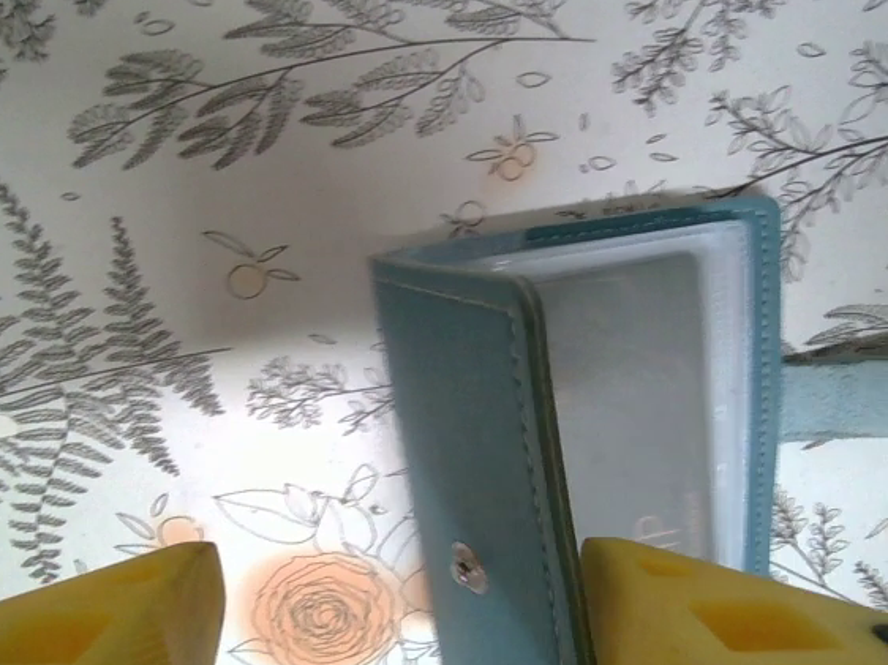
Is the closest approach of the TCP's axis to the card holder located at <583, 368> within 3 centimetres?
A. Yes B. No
B.
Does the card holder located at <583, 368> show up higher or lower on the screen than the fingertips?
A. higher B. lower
A.
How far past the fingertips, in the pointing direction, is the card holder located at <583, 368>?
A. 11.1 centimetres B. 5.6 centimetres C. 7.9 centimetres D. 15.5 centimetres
B.
